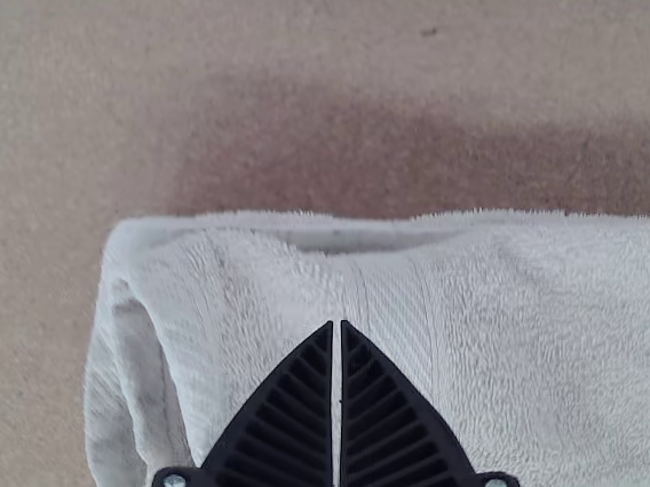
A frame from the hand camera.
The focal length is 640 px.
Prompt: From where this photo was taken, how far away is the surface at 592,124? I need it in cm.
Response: 21.6

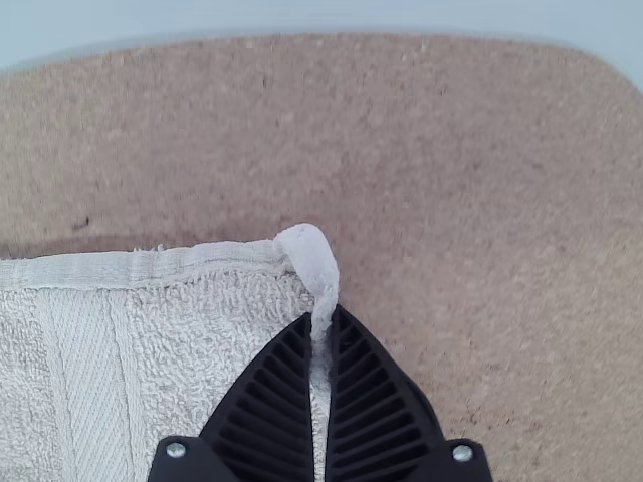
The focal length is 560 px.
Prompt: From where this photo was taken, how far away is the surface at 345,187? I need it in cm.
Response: 13.8

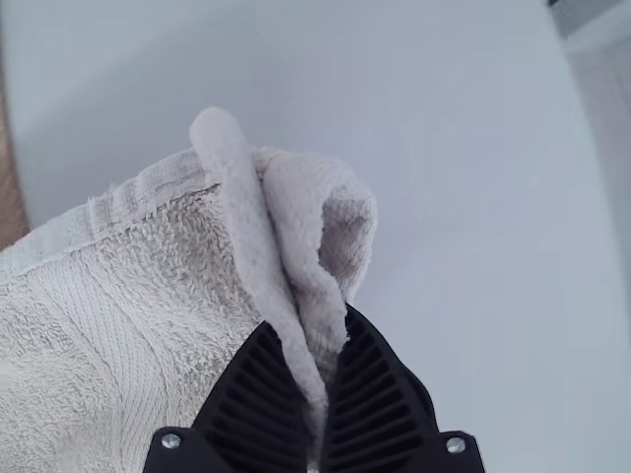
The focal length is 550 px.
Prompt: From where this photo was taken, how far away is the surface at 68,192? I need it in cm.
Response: 15.8

